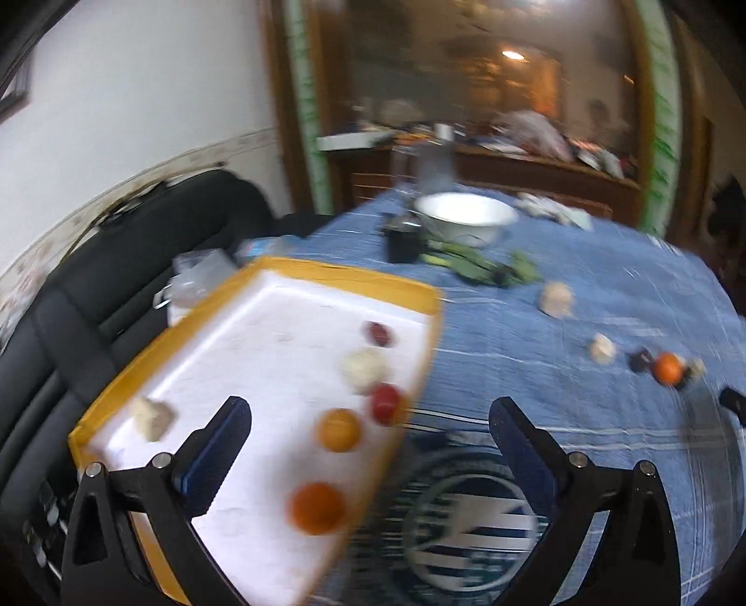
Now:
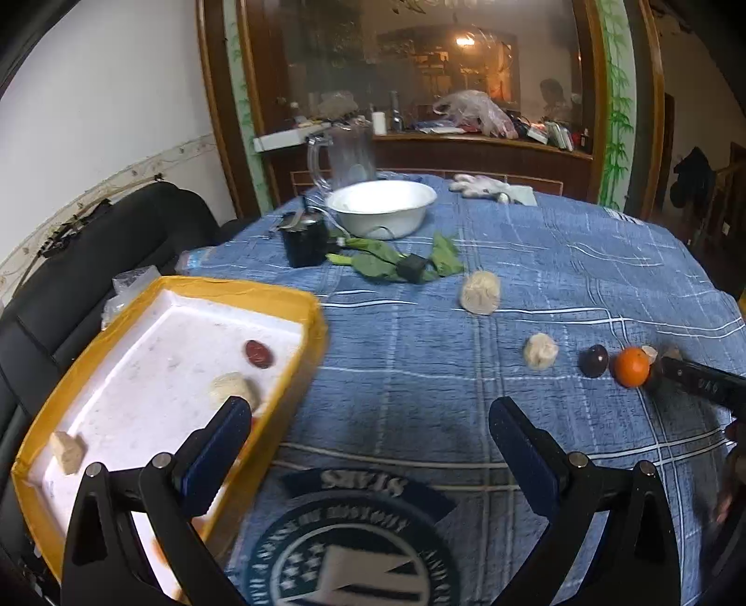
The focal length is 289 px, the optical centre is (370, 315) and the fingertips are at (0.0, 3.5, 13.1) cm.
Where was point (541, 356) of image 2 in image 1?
[603, 353]
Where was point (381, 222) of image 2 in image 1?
[470, 231]
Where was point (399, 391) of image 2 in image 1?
[504, 371]
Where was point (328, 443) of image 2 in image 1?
[453, 409]
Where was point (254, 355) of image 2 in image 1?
[380, 335]
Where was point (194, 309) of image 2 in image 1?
[297, 291]
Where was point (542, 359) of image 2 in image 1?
[604, 355]
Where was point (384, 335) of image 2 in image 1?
[484, 326]
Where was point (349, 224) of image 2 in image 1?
[443, 231]
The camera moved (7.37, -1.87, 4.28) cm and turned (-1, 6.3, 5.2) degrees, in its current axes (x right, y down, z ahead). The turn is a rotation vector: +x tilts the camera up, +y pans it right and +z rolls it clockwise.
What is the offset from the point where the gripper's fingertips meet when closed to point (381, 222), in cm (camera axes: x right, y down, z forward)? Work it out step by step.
Match in image 1: (470, 231)
Lens distortion: too large to triangulate
Depth: about 33.4 cm
Right of the camera: about 1.3 cm
Down from the camera: about -11.2 cm
From the fingertips = (right, down, depth) - fingertips = (1.3, -11.2, 33.4) - (0.0, 3.5, 13.1) = (1.3, -14.7, 20.3) cm
If I closed now, would that point be between the fingertips? no
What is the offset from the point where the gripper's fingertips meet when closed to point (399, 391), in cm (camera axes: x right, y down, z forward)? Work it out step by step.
Match in image 1: (504, 371)
Lens distortion: too large to triangulate
Depth: about 20.0 cm
Right of the camera: about 2.1 cm
Down from the camera: about 5.5 cm
From the fingertips = (right, down, depth) - fingertips = (2.1, 5.5, 20.0) - (0.0, 3.5, 13.1) = (2.1, 2.0, 6.9) cm
If I closed now, would that point be between the fingertips? no
